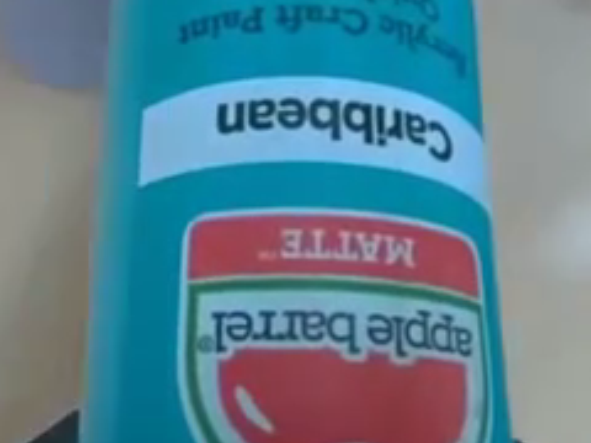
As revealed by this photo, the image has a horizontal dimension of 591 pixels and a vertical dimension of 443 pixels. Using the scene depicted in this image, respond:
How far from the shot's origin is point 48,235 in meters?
0.205

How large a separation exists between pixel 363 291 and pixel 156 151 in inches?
1.03

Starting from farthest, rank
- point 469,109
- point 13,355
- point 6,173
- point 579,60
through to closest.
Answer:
point 579,60 > point 6,173 > point 13,355 > point 469,109

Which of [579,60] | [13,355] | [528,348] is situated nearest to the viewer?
[13,355]

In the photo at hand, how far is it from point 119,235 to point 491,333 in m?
0.039

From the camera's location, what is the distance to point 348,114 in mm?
81

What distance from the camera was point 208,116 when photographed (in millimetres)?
82

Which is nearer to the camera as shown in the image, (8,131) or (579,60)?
(8,131)

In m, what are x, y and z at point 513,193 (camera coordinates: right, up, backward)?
(0.078, 0.010, -0.301)

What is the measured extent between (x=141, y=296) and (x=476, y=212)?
0.119 feet

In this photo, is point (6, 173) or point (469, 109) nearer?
point (469, 109)

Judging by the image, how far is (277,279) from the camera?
73mm

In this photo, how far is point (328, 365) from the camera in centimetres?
7.1

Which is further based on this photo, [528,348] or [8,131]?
[528,348]

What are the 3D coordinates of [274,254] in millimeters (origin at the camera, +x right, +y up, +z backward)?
(-2, -3, -74)

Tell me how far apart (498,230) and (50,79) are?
0.160m

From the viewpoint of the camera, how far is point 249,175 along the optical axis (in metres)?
0.078

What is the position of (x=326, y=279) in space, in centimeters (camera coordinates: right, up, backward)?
(0.3, -0.5, -7.4)

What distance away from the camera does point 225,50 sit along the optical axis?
84 millimetres

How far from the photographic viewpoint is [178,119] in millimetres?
83

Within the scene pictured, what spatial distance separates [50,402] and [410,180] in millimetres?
135

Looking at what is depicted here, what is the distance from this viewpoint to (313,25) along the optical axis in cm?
8.5
